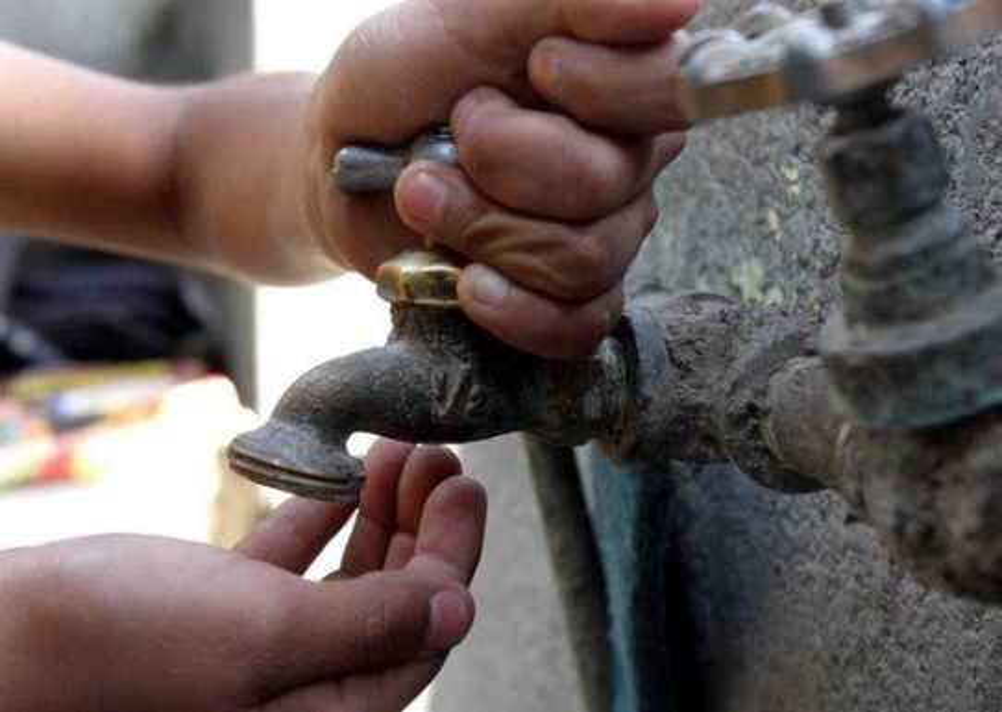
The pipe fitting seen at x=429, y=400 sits 45.3 cm from the camera.
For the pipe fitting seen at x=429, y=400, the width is 2.9 cm.
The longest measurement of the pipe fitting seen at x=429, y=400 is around 8.5 cm.
